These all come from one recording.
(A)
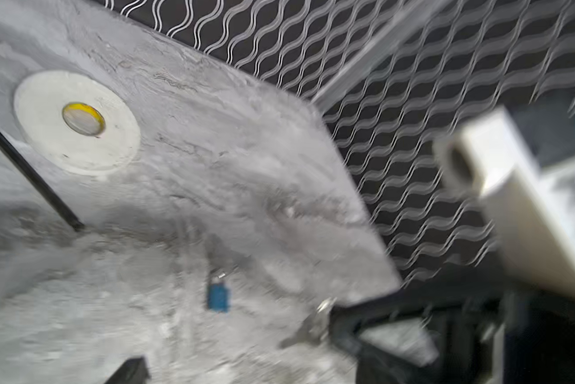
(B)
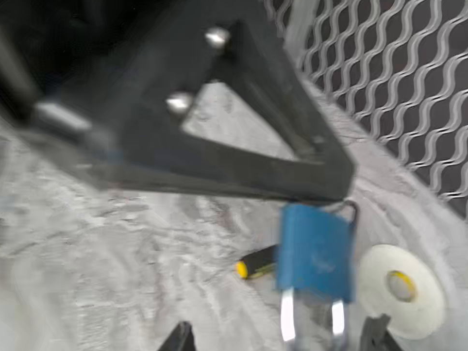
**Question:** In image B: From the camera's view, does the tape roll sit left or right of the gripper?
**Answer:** right

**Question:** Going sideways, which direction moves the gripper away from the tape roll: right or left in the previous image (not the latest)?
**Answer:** right

